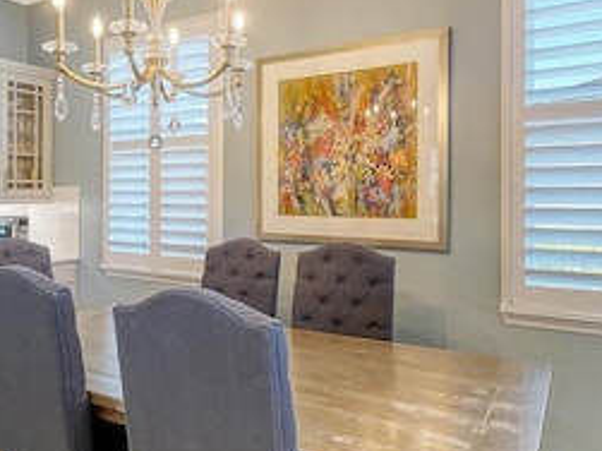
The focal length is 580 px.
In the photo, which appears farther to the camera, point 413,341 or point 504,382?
point 413,341

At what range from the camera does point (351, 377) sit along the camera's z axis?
6.46ft

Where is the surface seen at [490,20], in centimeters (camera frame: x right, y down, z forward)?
(83, -93, 270)

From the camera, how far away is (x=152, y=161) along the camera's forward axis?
3.73 meters

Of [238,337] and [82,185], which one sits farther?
[82,185]

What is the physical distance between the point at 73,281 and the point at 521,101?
3187 mm

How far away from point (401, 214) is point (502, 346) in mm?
730

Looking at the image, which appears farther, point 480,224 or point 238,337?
point 480,224

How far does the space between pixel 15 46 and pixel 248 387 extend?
4.07 meters

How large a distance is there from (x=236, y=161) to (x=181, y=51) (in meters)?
0.82

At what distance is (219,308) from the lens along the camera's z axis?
1.28 meters

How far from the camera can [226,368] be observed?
1291 mm

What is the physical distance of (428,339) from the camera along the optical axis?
293 centimetres

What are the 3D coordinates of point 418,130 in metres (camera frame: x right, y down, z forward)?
(0.54, -0.47, 2.88)

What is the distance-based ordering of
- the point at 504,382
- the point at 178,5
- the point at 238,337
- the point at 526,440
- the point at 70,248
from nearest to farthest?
the point at 238,337
the point at 526,440
the point at 504,382
the point at 178,5
the point at 70,248

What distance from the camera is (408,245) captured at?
2.94 meters

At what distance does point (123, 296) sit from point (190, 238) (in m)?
0.76

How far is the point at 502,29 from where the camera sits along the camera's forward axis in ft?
8.71

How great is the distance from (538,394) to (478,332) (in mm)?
936

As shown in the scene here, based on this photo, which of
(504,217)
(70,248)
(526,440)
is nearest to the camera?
(526,440)

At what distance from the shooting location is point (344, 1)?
120 inches

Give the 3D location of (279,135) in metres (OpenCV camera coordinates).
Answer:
(-0.14, -0.51, 3.26)

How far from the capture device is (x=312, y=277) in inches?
108
